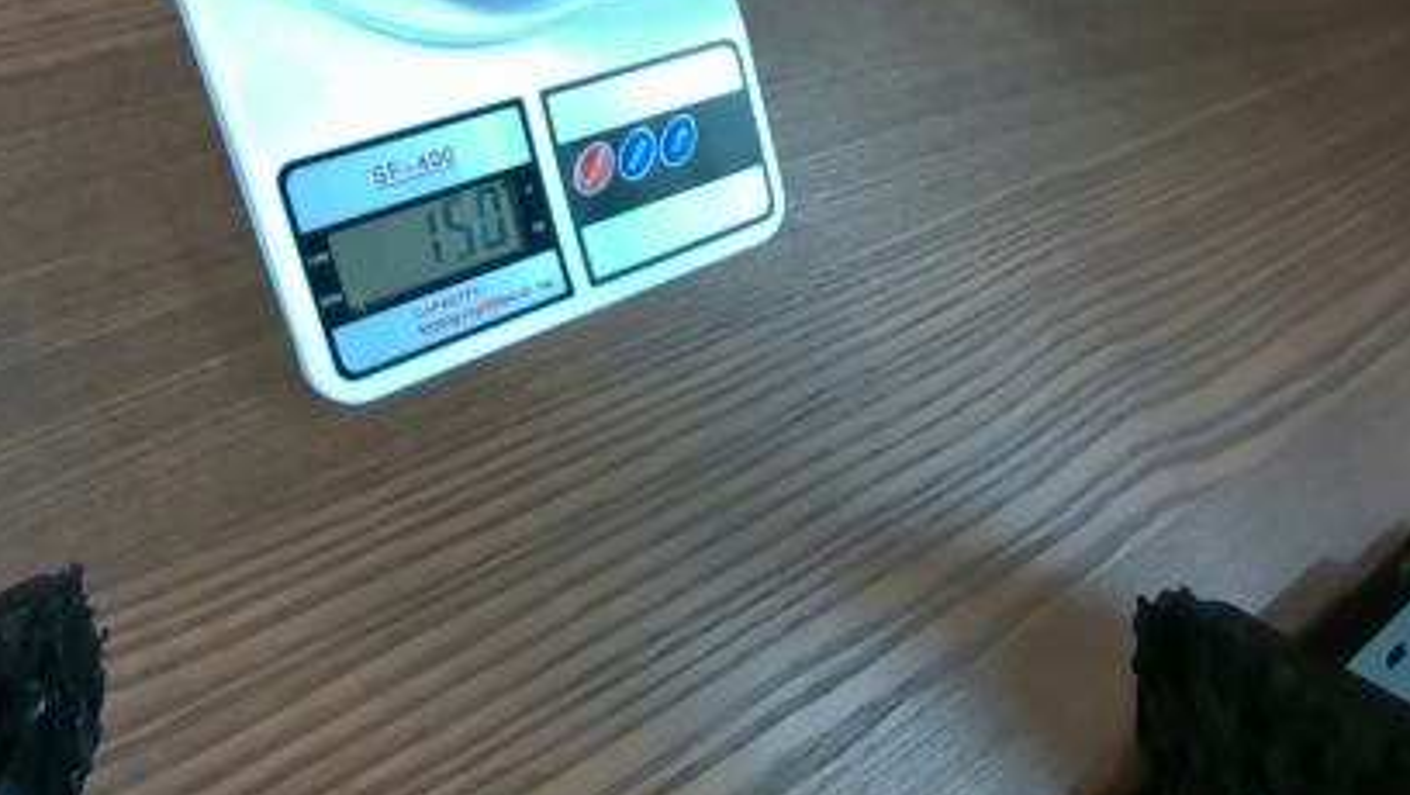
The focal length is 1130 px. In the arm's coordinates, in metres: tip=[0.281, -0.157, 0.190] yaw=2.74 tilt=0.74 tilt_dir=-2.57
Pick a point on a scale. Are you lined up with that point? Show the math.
Scale: at (499, 153)
Going straight down, the gripper lands at: (255, 479)
Gap right in the image: about 0.054 m
Gap up in the image: about 0.084 m
Image right, in the arm's axes = (cos(yaw), sin(yaw)) = (cos(2.74), sin(2.74)) = (-0.920, 0.391)
Image up, in the arm's axes = (-sin(yaw), cos(yaw)) = (-0.391, -0.920)
Move = gap right * image right + gap up * image up = 0.054 * (-0.920, 0.391) + 0.084 * (-0.391, -0.920) = (-0.083, -0.056) m
New position = tip + move = (0.281, -0.157) + (-0.083, -0.056) = (0.198, -0.213) m
Distance to move = sqrt((-0.083)^2 + (-0.056)^2) = 0.100 m
Lined up (within 0.02 m)? 0.100 >= 0.02, so no
